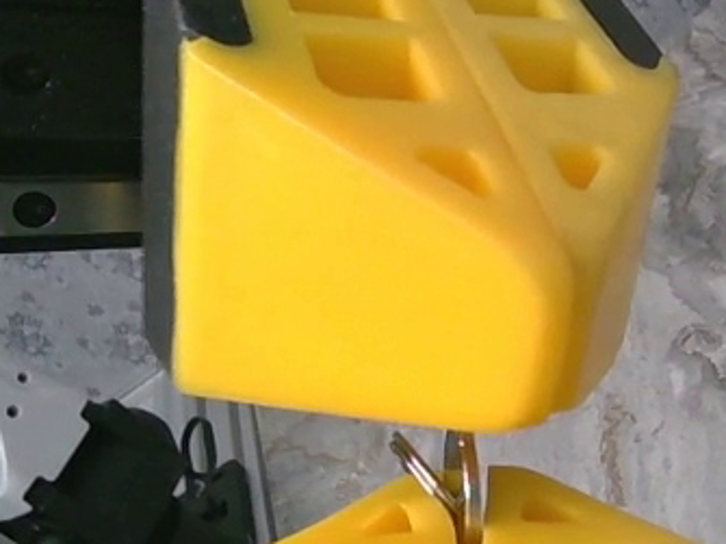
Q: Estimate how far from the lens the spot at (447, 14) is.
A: It's roughly 3.3in from the lens.
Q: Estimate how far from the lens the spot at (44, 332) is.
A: It's roughly 31.2in from the lens.
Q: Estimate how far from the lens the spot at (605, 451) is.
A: It's roughly 17.5in from the lens.
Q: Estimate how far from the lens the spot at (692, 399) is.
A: It's roughly 17.1in from the lens.
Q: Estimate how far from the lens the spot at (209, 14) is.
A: It's roughly 2.9in from the lens.
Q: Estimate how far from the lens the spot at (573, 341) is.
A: It's roughly 2.5in from the lens.
